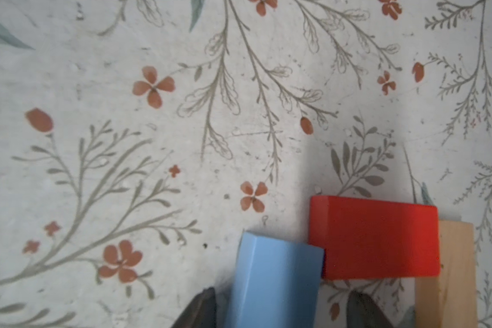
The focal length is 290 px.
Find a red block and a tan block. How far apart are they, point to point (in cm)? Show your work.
Red block: at (374, 241), depth ≈ 11.8 cm
Tan block: at (453, 292), depth ≈ 13.1 cm
Gap in the image plane ≈ 4.8 cm
Depth gap = 13.1 - 11.8 = 1.3 cm
Straight-line distance = √(gap in the image plane² + depth gap²) = √(4.8² + 1.3²) = 5.0 cm
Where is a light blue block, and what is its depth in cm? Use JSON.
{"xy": [273, 292], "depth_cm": 9.8}
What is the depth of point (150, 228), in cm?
10.0
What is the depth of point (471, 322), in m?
0.133
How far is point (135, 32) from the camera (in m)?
0.108
